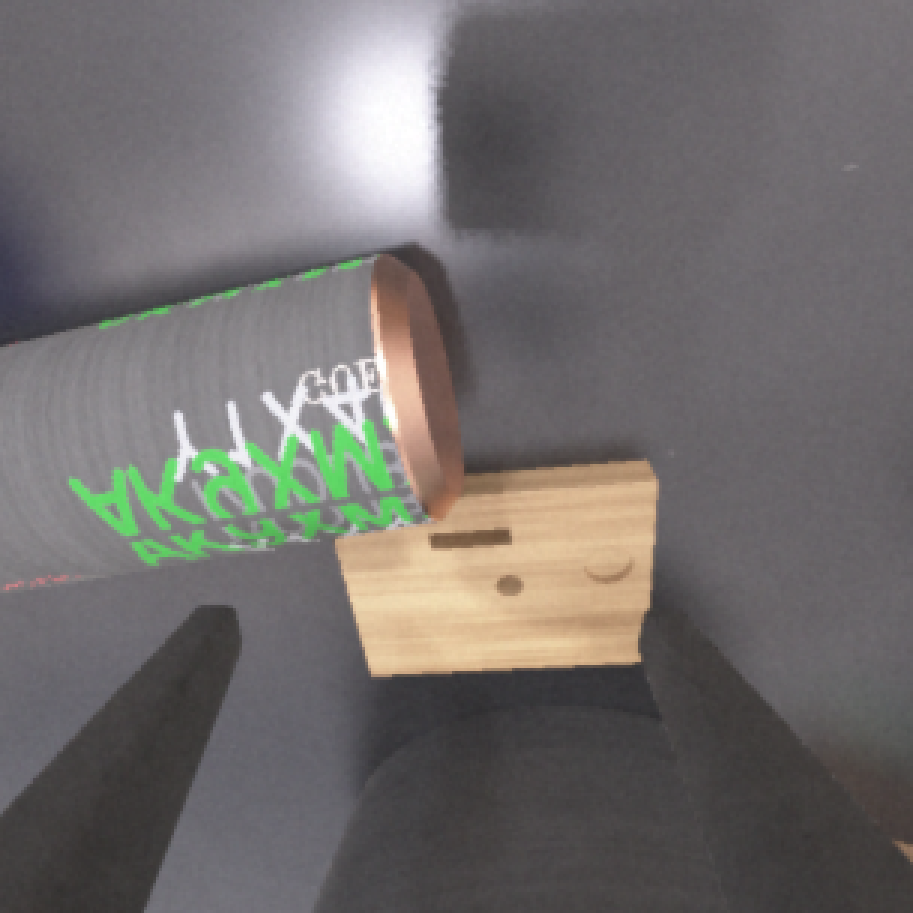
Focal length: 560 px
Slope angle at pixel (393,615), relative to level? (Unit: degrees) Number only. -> 0
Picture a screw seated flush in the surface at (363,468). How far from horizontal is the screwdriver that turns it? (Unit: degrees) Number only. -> 86
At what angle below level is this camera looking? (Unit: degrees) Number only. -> 62
